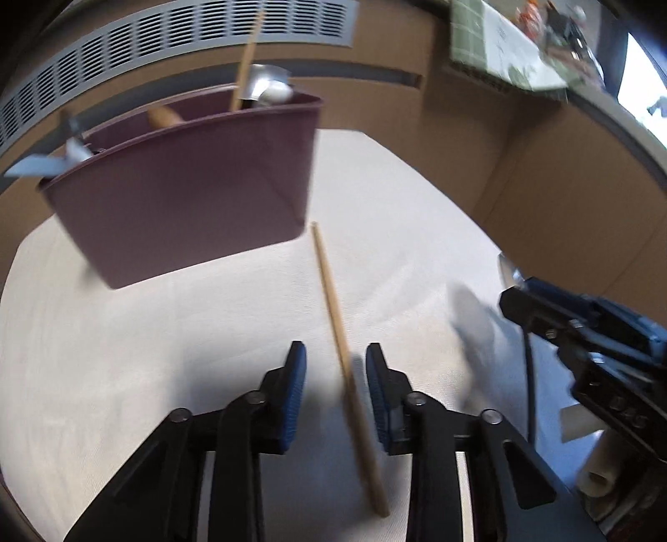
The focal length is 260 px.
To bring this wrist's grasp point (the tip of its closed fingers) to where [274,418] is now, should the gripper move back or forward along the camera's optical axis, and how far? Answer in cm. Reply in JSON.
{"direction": "back", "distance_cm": 6.0}

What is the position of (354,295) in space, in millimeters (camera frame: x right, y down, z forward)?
(13, 9, 171)

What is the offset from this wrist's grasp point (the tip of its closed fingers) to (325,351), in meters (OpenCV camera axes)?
(-0.005, 0.005, 0.014)

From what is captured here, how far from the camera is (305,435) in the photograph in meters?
0.113

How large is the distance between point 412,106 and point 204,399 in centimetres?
49.6

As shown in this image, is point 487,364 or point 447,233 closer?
point 487,364

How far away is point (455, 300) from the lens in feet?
0.589

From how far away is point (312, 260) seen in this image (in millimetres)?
185

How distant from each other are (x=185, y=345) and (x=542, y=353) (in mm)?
267

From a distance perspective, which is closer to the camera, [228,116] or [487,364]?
[228,116]

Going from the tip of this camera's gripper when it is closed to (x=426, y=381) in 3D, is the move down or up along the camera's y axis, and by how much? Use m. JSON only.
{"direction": "down", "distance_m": 0.025}

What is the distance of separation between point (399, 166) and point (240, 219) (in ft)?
0.753

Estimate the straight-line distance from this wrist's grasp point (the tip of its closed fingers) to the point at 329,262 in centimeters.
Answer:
7.3

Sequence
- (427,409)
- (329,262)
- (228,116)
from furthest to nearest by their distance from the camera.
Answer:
(329,262), (228,116), (427,409)

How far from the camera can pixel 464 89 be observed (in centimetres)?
36.3

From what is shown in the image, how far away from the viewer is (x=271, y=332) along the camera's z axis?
0.485ft

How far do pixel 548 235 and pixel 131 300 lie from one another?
2.861 ft

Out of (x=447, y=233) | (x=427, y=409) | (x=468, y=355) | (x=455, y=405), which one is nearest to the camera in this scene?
(x=427, y=409)

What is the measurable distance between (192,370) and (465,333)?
17.9cm

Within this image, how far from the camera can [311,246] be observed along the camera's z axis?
0.633 feet

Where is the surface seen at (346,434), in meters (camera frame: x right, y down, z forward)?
(0.006, 0.079, 0.116)

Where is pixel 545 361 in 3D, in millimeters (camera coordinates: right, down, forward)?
(175, 66, 152)

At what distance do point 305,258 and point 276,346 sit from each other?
7.0 centimetres

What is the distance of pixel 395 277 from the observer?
7.29 inches

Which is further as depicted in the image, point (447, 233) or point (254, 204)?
point (447, 233)

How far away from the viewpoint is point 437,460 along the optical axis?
49mm

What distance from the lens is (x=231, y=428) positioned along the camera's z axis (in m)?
0.060
